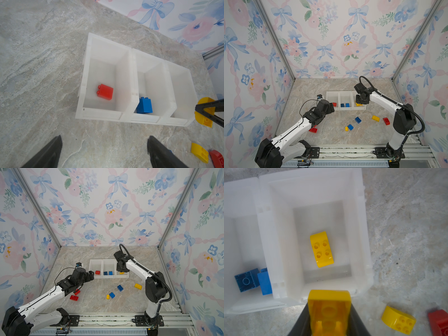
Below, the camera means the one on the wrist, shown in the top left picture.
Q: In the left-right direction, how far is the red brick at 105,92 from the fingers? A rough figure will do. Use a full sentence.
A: The arm's lateral step to align the jaws with the red brick at 105,92 is 5 mm to the right.
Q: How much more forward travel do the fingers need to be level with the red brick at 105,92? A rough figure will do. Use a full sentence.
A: The gripper's remaining advance to be level with the red brick at 105,92 is 165 mm.
